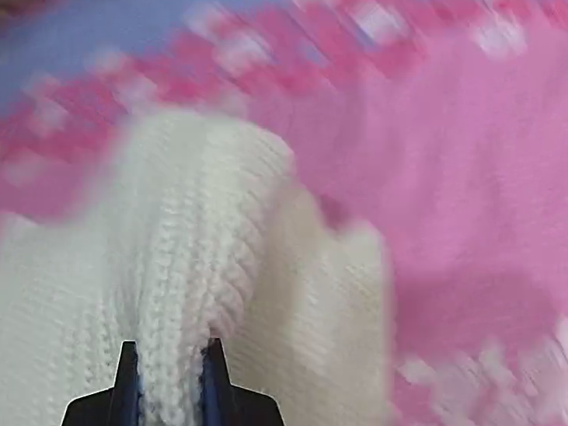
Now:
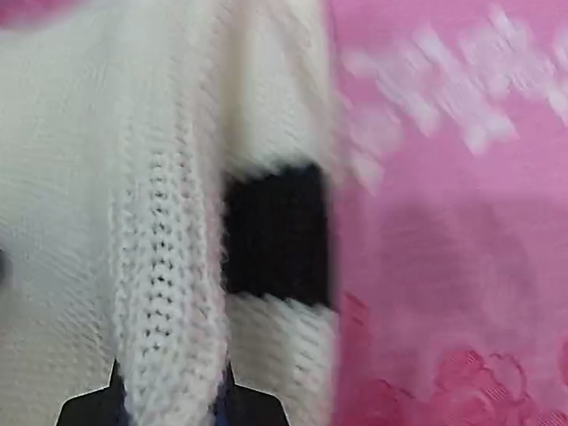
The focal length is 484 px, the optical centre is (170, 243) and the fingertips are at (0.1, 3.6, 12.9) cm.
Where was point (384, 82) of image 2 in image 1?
[437, 394]
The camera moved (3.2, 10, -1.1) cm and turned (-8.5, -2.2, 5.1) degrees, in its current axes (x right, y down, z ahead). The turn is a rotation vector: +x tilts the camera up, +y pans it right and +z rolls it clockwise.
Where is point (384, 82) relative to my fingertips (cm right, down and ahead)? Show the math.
Match in image 1: (437, 394)
Lens distortion: too large to triangulate
Estimated depth ≈ 19.7 cm
Right of the camera ≈ 9.8 cm
Down from the camera ≈ -7.3 cm
From the fingertips = (right, down, depth) - fingertips = (9.8, -7.3, 19.7) - (0.1, 3.6, 12.9) = (9.7, -10.9, 6.8) cm
Would closing now pinch that exact spot? no
